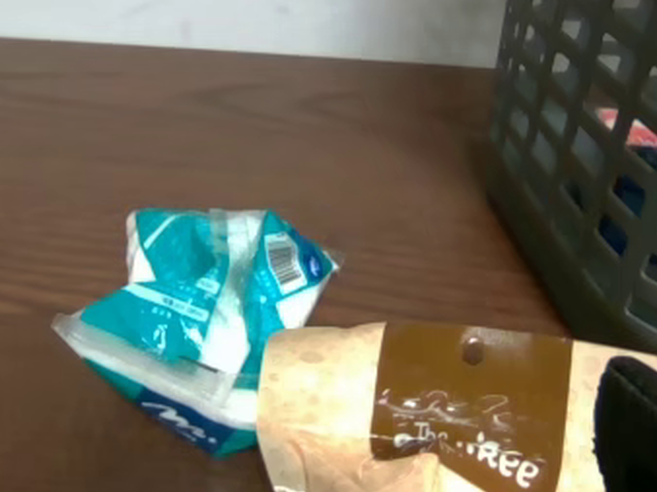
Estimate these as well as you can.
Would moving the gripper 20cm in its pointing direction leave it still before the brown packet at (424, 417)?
No.
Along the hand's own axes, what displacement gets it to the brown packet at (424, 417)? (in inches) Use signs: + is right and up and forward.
(2.6, -4.1, 3.8)
